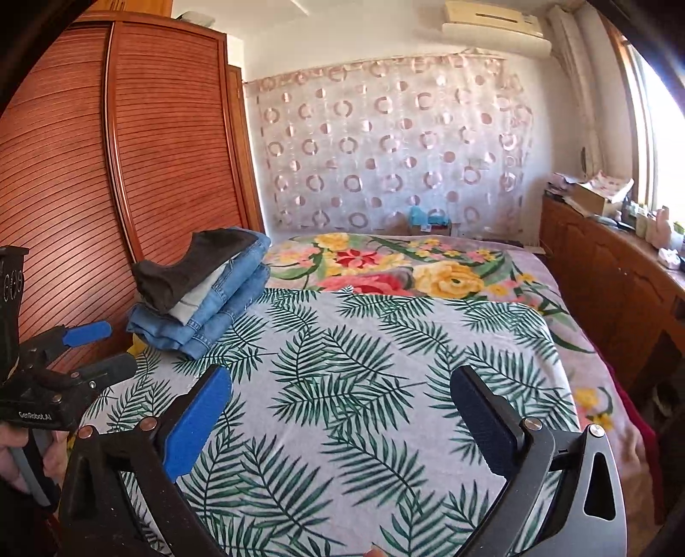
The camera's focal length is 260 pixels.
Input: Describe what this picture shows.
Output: A bedroom seen from a gripper's camera, with a stack of folded clothes on a patterned bed beside a wooden wardrobe.
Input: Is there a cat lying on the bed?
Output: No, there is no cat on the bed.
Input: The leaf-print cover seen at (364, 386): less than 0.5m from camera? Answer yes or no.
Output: yes
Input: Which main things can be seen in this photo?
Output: Bed, folded clothes, wardrobe, air conditioner, cabinet, window, grippers
